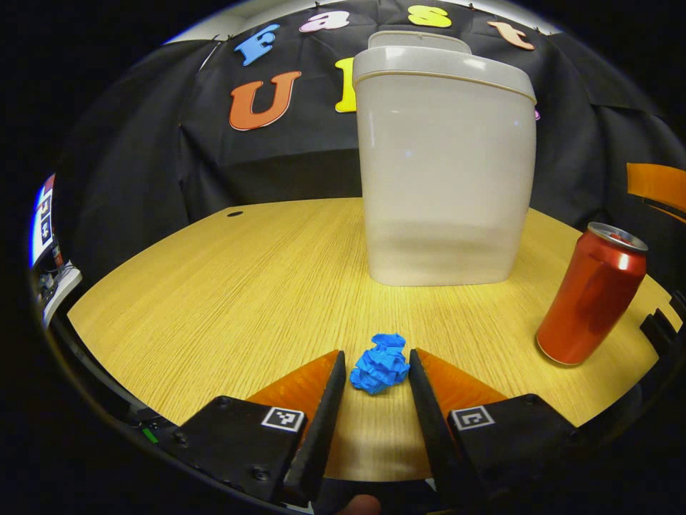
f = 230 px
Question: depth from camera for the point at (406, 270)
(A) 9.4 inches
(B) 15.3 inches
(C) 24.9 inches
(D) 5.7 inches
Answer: A

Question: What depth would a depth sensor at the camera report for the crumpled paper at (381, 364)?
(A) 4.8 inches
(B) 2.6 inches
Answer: A

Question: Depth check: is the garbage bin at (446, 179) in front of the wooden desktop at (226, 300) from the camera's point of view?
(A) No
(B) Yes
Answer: B

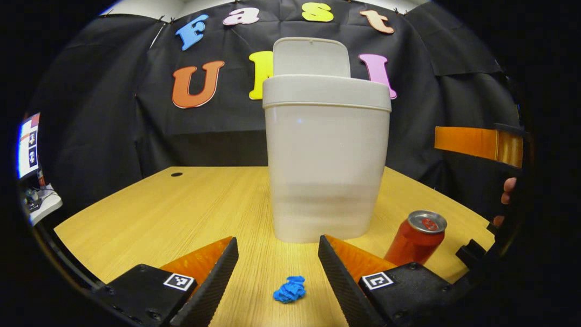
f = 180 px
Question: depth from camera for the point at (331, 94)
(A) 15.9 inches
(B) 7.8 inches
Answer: B

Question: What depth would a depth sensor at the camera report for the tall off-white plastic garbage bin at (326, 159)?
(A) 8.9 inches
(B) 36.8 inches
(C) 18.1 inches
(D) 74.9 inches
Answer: A

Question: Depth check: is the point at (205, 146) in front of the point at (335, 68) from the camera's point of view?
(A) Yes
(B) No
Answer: B

